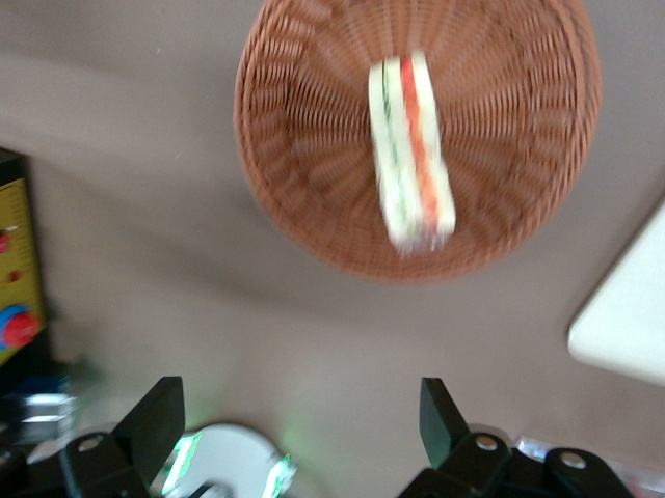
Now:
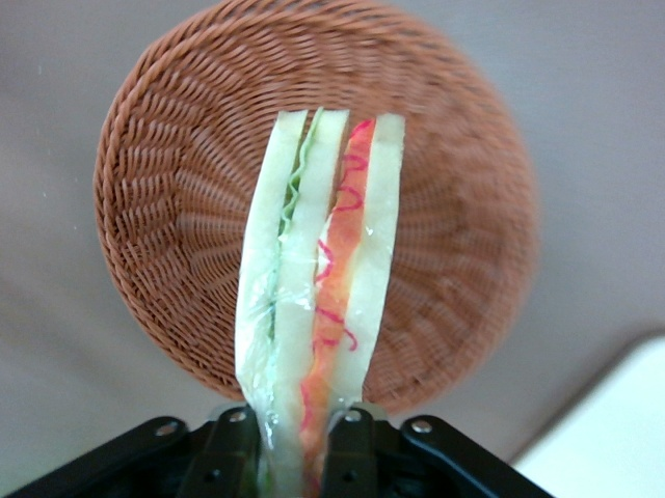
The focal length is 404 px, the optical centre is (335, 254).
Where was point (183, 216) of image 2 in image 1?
[297, 143]
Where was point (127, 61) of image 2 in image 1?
[228, 24]
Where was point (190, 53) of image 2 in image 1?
out of view
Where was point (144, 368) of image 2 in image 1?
[281, 281]
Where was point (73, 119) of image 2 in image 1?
[192, 86]
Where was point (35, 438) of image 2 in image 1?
[203, 359]
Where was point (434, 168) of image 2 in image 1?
[501, 48]
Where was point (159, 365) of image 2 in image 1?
[292, 276]
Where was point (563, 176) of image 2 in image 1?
[615, 25]
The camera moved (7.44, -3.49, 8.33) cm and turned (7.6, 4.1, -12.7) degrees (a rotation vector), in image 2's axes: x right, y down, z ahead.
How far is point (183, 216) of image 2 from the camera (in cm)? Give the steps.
In image 1: (297, 143)
Lens distortion: small
Corrected for the turn = (297, 143) rotated by (-7.6, -4.1, 12.7) degrees = (288, 189)
Shift in x = 288 - 183 = 105 px
Pixels from centre = 288 - 335 = -47 px
Depth = (focal length × move right - pixels from centre × move ahead) / shift = (404 × 7.44 - (-47) × 8.33) / 105 = (3005.76 - (-391.51)) / 105 = 3397.27 / 105 = 32.4 cm
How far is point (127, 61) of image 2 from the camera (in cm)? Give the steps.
In image 1: (228, 24)
Lens distortion: small
Corrected for the turn = (228, 24) rotated by (-7.6, -4.1, 12.7) degrees = (250, 67)
Shift in x = 250 - 127 = 123 px
Pixels from centre = 250 - 335 = -85 px
Depth = (focal length × move right - pixels from centre × move ahead) / shift = (404 × 7.44 - (-85) × 8.33) / 123 = (3005.76 - (-708.05)) / 123 = 3713.81 / 123 = 30.2 cm
